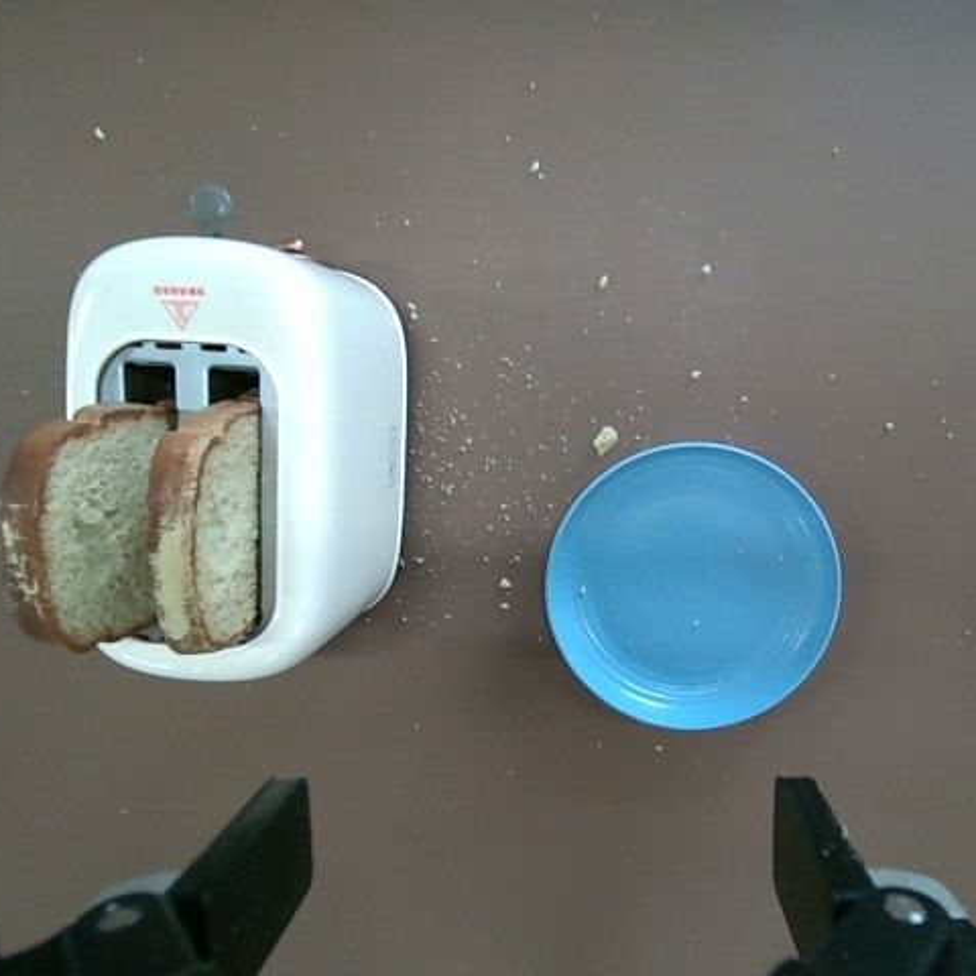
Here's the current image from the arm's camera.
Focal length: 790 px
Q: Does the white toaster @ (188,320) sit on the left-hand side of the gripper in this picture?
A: Yep.
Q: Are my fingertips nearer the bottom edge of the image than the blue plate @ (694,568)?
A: Yep.
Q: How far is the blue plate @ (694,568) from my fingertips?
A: Approximately 38.6cm.
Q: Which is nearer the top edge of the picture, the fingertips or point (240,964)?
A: The fingertips.
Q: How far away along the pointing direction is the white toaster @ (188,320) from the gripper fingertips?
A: Approximately 21.5cm.
